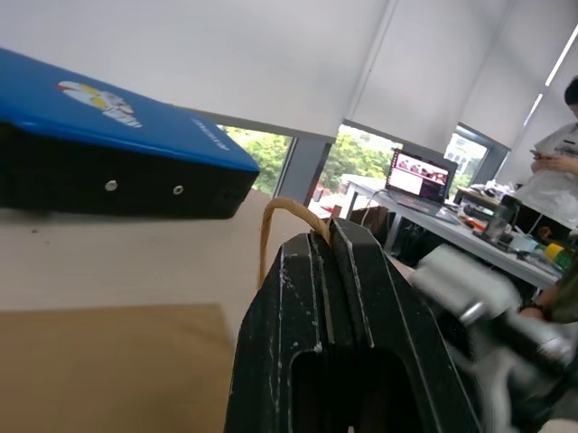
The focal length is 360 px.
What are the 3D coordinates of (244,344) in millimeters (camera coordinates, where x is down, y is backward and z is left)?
(22, -61, 8)

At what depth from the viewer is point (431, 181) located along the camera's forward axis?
155.8 centimetres

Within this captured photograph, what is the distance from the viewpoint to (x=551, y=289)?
0.992m

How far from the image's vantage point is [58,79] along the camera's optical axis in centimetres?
40.3

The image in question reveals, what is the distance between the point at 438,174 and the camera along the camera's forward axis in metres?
1.557

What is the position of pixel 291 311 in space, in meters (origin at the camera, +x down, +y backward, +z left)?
(0.016, -0.060, 0.000)

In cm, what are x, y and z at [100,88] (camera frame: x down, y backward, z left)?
(-16.3, -44.9, 24.2)

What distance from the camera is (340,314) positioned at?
6.3 centimetres

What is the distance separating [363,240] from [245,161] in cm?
47.2

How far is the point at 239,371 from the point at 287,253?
25 millimetres

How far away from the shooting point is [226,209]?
1.759ft

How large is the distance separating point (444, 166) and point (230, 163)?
131.5 centimetres

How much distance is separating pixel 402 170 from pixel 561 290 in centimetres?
75.3

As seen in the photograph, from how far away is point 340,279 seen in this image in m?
0.070

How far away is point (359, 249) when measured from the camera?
72mm

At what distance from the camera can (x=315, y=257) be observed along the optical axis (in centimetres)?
7.4
